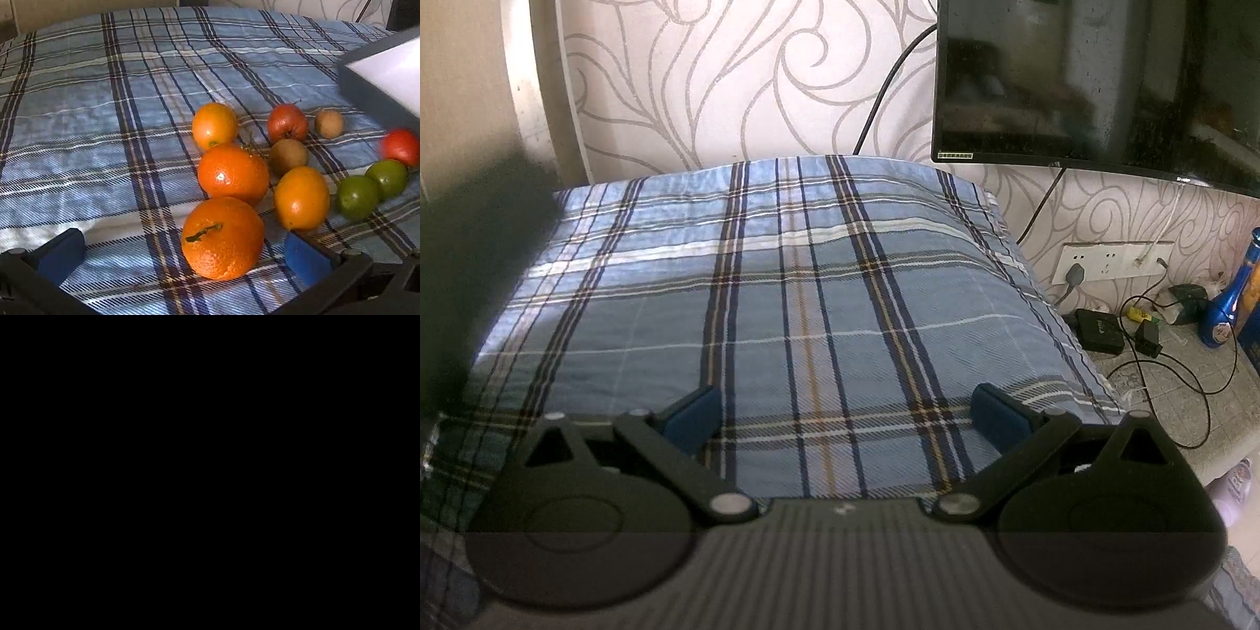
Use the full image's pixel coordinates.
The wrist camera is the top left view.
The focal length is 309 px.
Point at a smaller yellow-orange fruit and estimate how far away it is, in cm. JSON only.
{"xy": [214, 124], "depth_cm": 19.3}
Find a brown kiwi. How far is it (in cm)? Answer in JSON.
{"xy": [288, 157], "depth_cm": 18.0}
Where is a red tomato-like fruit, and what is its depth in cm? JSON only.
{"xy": [401, 147], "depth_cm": 17.7}
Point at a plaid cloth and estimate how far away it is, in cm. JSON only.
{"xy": [86, 134], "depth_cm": 21.9}
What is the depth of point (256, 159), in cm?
15.5
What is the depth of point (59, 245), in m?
0.116
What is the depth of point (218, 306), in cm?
12.4
